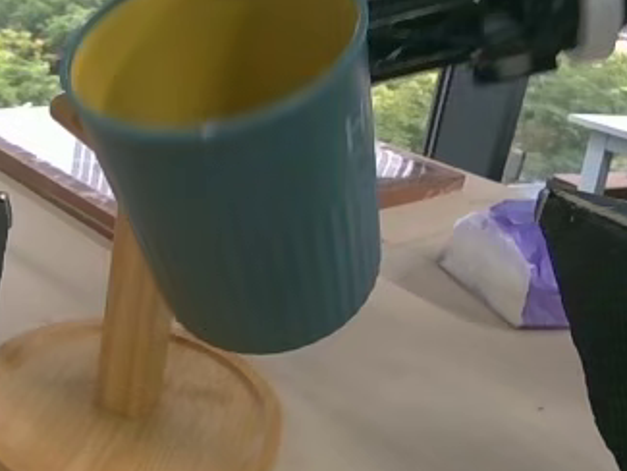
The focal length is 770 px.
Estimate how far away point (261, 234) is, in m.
0.195
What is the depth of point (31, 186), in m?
0.516
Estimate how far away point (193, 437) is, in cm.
26.9
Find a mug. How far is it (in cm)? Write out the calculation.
Location: (217, 207)
Endpoints: (100, 163), (373, 147)
Size in pixels = sqrt((373 - 100)^2 + (163 - 147)^2) = 273 px
True size ≈ 7.3 cm
Depth = focal length * true size / size in pixels = 770 * 7.3 / 273 = 20.6 cm
